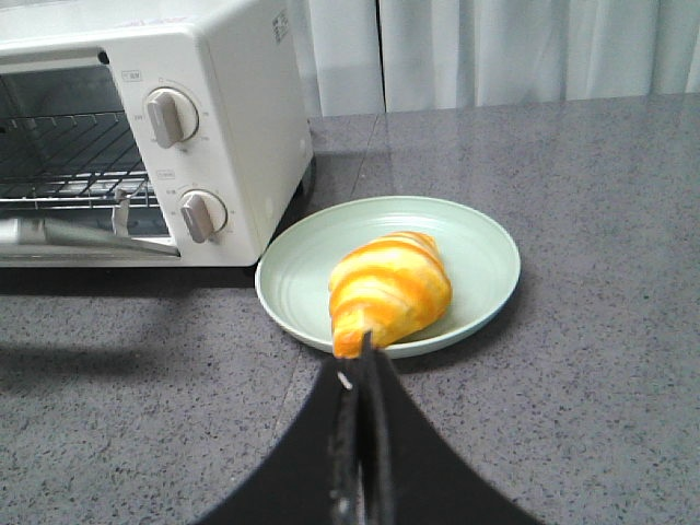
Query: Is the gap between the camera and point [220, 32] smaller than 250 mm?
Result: nope
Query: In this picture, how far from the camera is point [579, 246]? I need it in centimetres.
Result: around 43.4 cm
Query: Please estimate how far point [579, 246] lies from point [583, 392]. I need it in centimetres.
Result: around 15.4 cm
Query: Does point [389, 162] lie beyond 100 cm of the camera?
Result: nope
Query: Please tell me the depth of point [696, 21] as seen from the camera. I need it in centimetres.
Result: around 62.9 cm
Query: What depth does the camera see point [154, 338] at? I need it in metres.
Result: around 0.404 m
